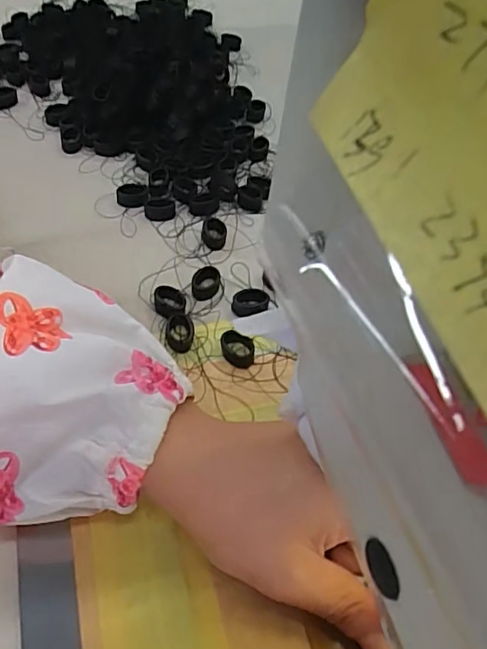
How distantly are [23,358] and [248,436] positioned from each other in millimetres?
92

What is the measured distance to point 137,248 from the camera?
33.4 cm

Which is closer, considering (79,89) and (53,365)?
(53,365)

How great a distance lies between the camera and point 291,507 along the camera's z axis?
195mm

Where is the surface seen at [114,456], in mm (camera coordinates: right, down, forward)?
(-48, 49, 202)

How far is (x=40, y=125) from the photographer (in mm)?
399

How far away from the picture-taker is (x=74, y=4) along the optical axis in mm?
498

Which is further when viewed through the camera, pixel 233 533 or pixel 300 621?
pixel 300 621

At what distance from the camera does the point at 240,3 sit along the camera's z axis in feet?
2.118

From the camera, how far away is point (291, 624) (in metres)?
0.223

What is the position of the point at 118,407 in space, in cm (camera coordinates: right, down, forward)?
(-4.7, 3.1, 20.3)

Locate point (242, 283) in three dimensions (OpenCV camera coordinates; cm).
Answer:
(-0.1, -2.6, 33.6)

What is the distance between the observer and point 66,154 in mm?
383

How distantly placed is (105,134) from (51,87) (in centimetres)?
8.6

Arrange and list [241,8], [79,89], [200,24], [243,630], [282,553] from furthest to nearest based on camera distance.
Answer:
1. [241,8]
2. [200,24]
3. [79,89]
4. [243,630]
5. [282,553]

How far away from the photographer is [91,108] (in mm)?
403

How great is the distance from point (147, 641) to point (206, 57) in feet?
1.430

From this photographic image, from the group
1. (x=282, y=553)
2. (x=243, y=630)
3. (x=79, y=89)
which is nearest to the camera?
(x=282, y=553)

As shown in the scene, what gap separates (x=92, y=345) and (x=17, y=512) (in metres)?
0.068

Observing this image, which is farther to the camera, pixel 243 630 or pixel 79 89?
pixel 79 89

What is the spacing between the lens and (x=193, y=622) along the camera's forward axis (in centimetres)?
21.8

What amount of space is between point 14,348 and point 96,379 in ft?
0.107

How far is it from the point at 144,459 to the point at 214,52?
400mm
